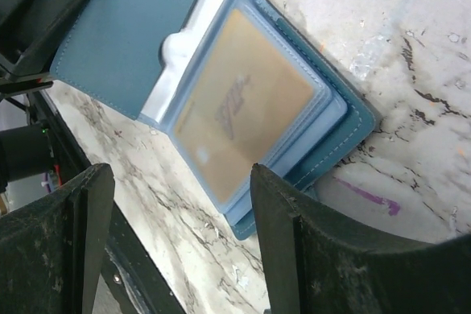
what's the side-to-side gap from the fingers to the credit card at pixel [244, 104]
Right: 1.2 in
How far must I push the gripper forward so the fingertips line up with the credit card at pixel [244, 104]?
1.4 in
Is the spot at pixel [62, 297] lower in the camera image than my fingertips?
Yes
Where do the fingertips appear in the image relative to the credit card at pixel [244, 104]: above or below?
Below
